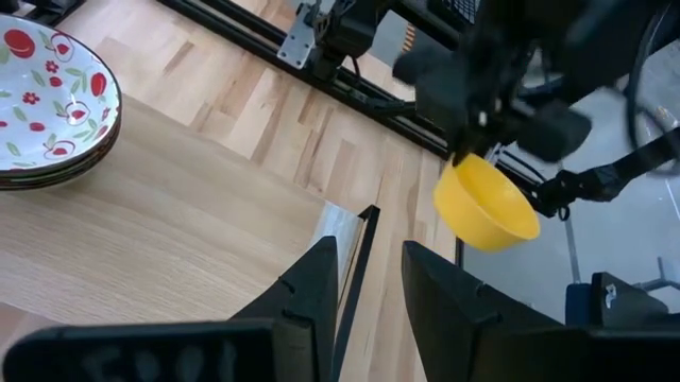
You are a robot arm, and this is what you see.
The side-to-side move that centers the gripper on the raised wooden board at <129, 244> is 0.187m to the left.
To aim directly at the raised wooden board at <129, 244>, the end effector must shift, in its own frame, down.
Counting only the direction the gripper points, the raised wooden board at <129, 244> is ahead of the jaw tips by 0.154m.
